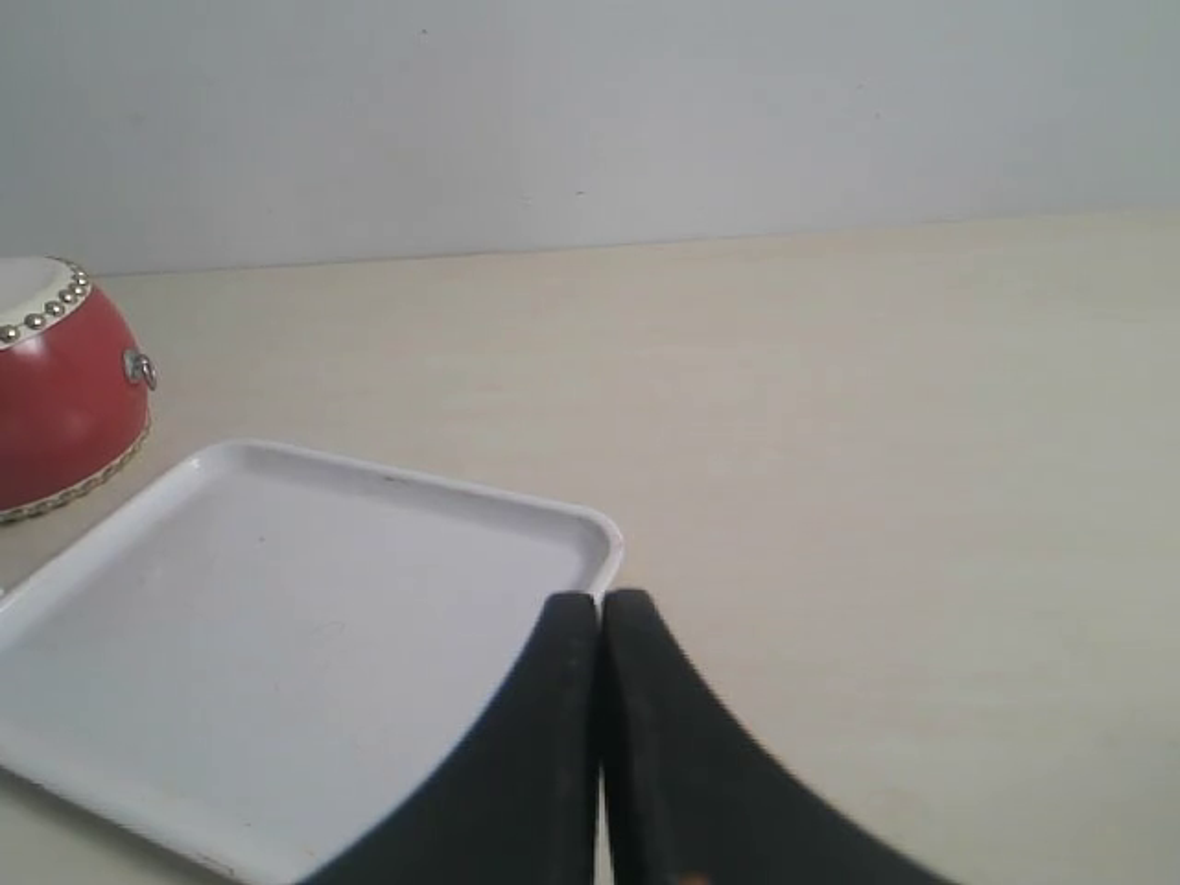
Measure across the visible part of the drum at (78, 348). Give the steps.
True span ≈ 12.2 cm
Opposite edges: (78, 266), (78, 496)
Span in the image = 496 − 266 = 230 px
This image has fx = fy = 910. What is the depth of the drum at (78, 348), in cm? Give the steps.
Depth = focal length × true span / span in the image = 910 × 12.2 / 230 = 48.3 cm
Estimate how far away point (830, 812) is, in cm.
7.0
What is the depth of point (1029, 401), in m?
0.472
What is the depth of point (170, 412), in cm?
55.7
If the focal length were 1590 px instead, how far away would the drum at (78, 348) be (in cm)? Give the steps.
Depth = focal length × true span / span in the image = 1590 × 12.2 / 230 = 84.3 cm
